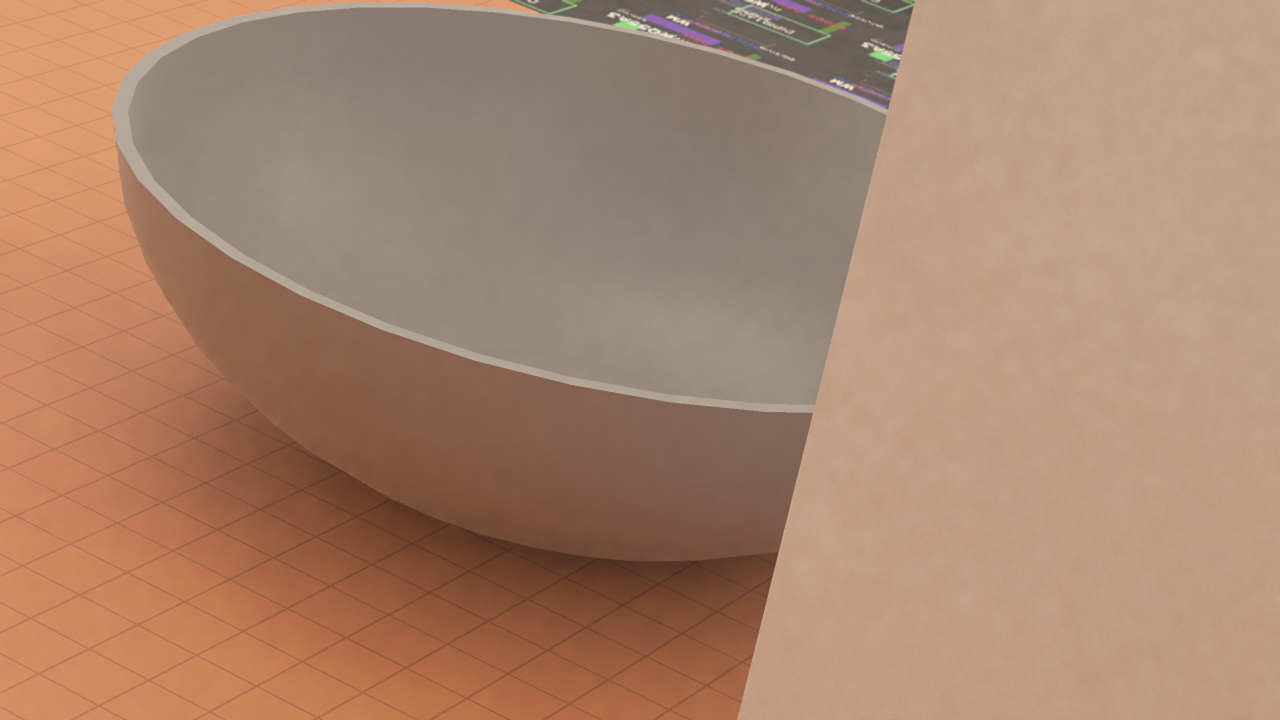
Which is closest to the camera between the point at (1074, 561) and the bowl @ (510, 253)? Answer: Closer: the point at (1074, 561)
Say the depth of the point at (497, 241). Answer: The camera is 72.6cm from the point at (497, 241).
Which sits further from the lens, the point at (989, 596) or the point at (496, 350)? Answer: The point at (496, 350).
Tell me which of the point at (651, 534) and the point at (490, 174) is more distant from the lens. Answer: the point at (490, 174)
Work out how far the point at (1044, 87) is from the camera's viewpoint. Answer: I'd say 41.0cm.
